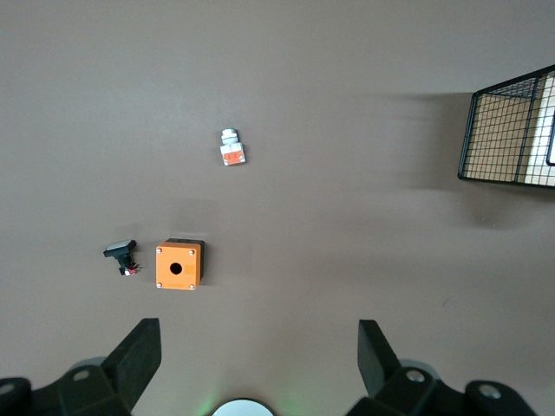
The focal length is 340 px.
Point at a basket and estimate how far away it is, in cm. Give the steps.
Position in the image: (512, 131)
Opposite edges: (506, 81), (506, 183)
Size in pixels = 183 - 81 = 102 px
Actual size ~ 16.0 cm
Depth = focal length * actual size / size in pixels = 340 * 16.0 / 102 = 53.3 cm
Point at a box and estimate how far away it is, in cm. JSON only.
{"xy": [179, 264], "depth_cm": 60.1}
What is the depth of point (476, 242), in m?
0.646
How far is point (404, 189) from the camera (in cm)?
63.2
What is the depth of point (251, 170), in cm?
62.9
